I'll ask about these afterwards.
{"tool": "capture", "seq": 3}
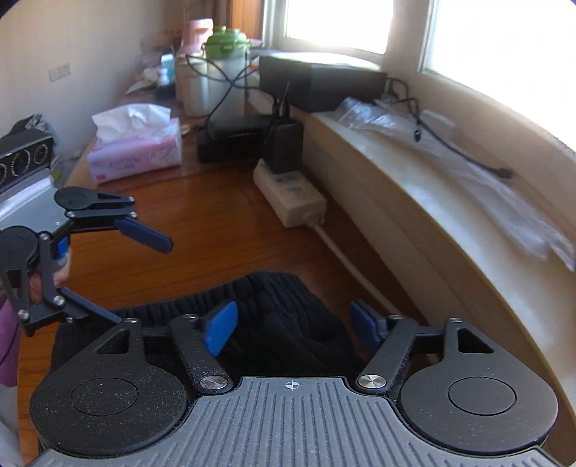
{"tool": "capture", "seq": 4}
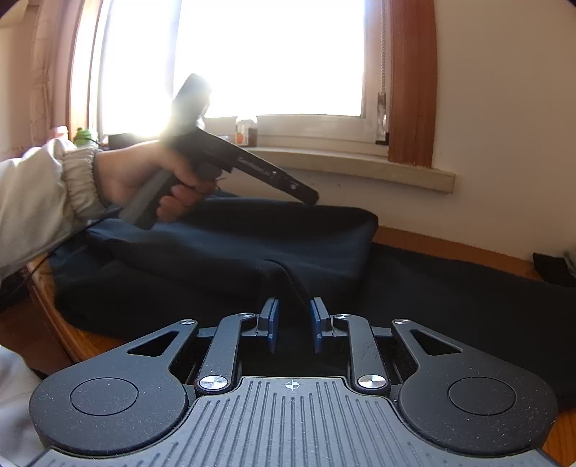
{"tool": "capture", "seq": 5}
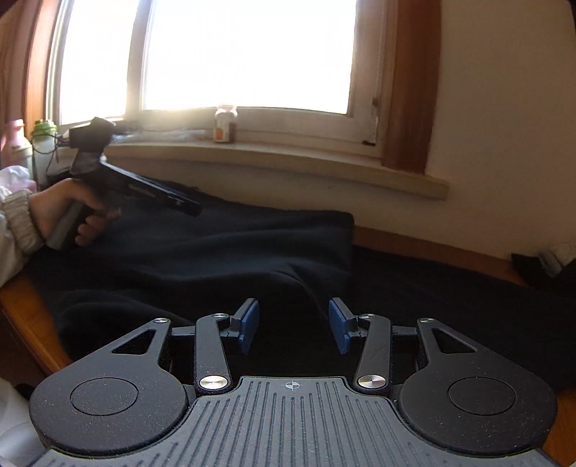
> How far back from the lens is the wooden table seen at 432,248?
486 mm.
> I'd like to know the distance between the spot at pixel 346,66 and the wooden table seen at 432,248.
429 mm.
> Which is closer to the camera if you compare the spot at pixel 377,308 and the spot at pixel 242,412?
The spot at pixel 242,412.
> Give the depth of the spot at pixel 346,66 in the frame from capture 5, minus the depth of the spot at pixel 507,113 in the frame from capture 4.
190 mm.
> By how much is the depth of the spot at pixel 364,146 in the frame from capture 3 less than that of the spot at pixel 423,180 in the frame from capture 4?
154 mm.
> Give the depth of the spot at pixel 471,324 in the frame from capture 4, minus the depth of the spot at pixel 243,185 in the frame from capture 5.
-342 mm.
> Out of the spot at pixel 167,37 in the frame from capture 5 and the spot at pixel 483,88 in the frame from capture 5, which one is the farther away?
The spot at pixel 167,37 in the frame from capture 5.
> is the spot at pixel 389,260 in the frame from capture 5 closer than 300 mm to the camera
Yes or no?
No.
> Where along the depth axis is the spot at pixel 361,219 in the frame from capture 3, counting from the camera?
294 mm.
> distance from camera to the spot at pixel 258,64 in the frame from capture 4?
589 mm.
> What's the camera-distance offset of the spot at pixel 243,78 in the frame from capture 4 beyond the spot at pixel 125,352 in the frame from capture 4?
560 mm.
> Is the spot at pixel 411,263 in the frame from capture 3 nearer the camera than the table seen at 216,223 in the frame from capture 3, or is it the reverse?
The spot at pixel 411,263 in the frame from capture 3.
